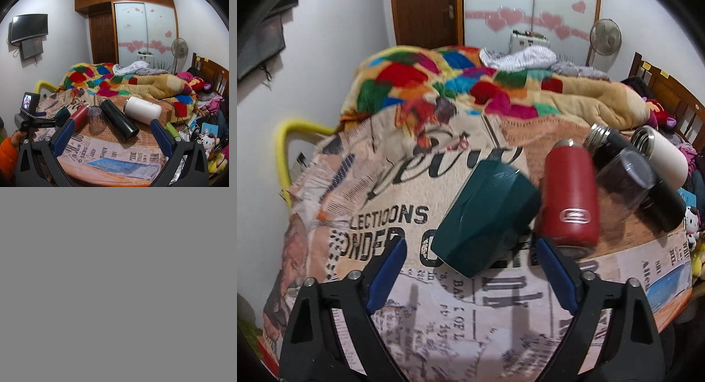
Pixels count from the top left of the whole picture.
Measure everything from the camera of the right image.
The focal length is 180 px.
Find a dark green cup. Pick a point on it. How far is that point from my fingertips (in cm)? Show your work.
Where the fingertips would meet: at (471, 236), depth ≈ 13.1 cm
Dark green cup: at (485, 218), depth ≈ 12.6 cm
Forward = object depth - fingertip depth = 12.6 - 13.1 = -0.5 cm
Right of the fingertips ≈ 1.0 cm
Down from the fingertips ≈ -1.5 cm
Total distance = sqrt(forward^2 + right^2 + down^2) = sqrt((-0.5)^2 + 1.0^2 + (-1.5)^2) = 1.9 cm
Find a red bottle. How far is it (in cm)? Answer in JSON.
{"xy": [569, 197], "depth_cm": 13.6}
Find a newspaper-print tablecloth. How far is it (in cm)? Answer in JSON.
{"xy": [441, 308], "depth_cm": 14.1}
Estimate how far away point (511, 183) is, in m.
0.129
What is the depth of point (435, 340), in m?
0.122
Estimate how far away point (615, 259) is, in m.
0.151
